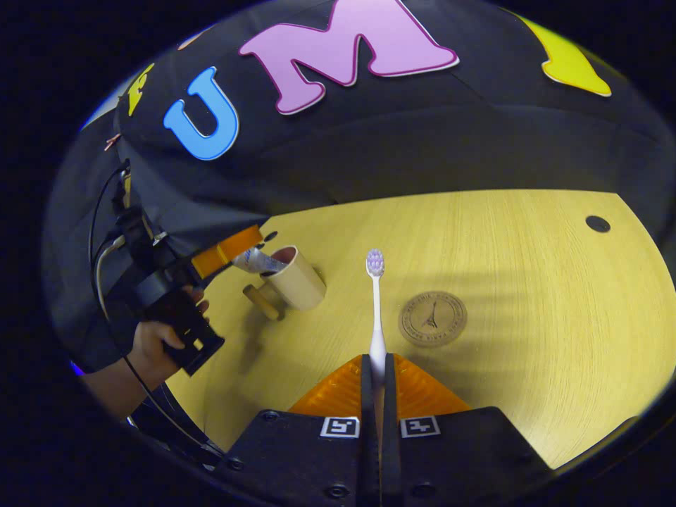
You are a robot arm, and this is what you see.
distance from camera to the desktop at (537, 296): 19.8 centimeters
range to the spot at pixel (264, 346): 34.8 centimeters
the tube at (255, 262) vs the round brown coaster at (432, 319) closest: the round brown coaster
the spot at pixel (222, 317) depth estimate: 47.5 centimeters
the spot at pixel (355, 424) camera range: 5.9 centimeters
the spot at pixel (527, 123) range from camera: 22.2 centimeters
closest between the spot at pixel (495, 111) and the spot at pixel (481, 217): the spot at pixel (495, 111)
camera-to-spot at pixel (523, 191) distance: 35.0 centimeters
